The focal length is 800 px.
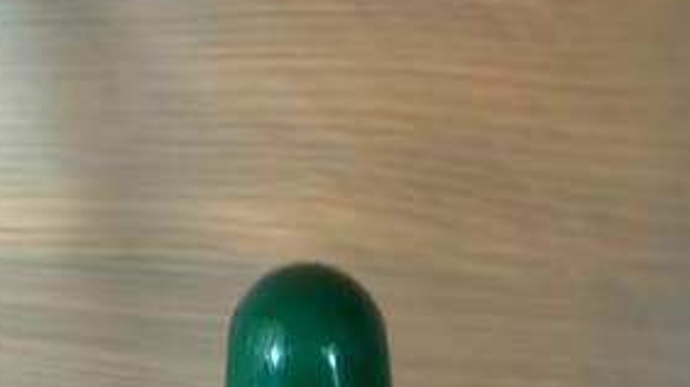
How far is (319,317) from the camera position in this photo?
0.078 m

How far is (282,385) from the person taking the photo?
0.077 meters

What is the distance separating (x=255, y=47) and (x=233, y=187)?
29 mm

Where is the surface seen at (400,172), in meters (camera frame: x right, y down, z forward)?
(0.011, -0.004, 0.160)

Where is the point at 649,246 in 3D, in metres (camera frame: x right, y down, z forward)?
(0.058, 0.010, 0.154)

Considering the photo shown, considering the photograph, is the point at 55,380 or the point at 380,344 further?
the point at 55,380

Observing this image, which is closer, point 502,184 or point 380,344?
point 380,344

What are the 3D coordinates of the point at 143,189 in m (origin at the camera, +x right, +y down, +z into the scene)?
(-0.043, -0.001, 0.168)

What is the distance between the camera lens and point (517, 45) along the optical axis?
6.07 inches

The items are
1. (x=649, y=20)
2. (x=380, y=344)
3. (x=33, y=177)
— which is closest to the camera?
(x=380, y=344)

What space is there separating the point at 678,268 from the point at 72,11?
0.435 ft

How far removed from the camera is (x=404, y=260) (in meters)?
0.162

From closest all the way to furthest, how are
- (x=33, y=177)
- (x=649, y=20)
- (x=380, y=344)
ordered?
(x=380, y=344)
(x=649, y=20)
(x=33, y=177)

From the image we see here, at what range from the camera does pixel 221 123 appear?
0.164m

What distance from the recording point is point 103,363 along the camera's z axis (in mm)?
174

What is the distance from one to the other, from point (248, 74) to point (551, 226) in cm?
6.7

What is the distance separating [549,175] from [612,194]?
12 mm

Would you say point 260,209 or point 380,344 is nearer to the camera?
point 380,344

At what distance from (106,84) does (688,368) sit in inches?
5.16

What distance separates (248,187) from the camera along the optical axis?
165 millimetres

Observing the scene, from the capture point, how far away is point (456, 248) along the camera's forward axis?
0.160 metres

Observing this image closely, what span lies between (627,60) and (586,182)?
0.93 inches

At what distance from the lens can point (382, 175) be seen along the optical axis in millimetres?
160
